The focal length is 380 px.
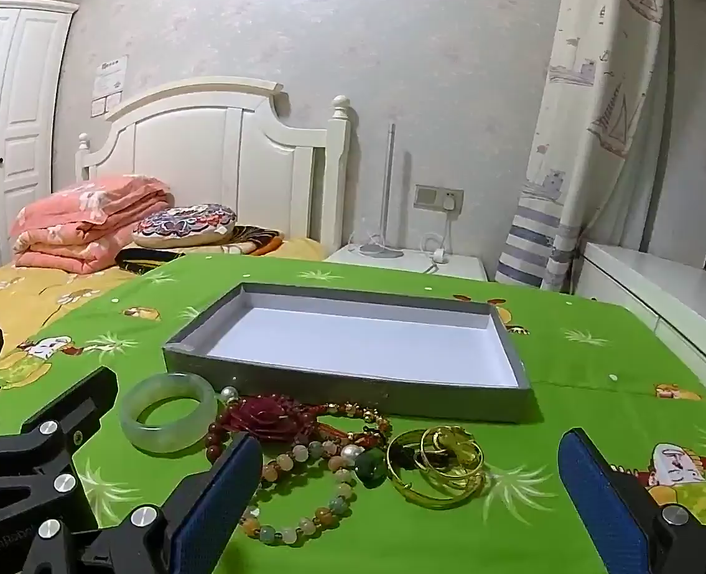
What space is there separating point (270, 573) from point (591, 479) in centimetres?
15.3

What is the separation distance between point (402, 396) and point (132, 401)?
206 mm

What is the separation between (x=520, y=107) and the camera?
3.923ft

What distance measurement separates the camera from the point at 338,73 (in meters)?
1.317

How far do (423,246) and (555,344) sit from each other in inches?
41.95

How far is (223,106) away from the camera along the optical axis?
1.408 meters

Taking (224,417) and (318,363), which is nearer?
(224,417)

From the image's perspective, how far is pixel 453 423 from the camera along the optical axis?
0.856 ft

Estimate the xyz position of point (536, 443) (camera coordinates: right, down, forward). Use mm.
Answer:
(129, 110, 234)

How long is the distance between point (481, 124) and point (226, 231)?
95.1 cm

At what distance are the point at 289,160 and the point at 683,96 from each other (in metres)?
1.328

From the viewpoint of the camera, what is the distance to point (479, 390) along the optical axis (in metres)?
0.252

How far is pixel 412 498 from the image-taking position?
0.639 feet

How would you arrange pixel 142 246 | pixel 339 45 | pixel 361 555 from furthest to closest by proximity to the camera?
1. pixel 339 45
2. pixel 142 246
3. pixel 361 555

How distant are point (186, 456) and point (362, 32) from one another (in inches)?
59.12

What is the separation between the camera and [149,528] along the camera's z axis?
62mm

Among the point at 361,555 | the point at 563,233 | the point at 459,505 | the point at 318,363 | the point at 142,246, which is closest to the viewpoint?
the point at 361,555

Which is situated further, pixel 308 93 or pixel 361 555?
pixel 308 93

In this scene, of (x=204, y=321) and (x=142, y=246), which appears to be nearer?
(x=204, y=321)

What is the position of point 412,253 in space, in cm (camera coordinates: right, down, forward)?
(20.9, -12.1, 136.6)

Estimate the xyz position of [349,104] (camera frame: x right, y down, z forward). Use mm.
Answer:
(-34, -687, 1338)

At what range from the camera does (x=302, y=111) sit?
4.575 ft

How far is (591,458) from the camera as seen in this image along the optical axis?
0.256ft
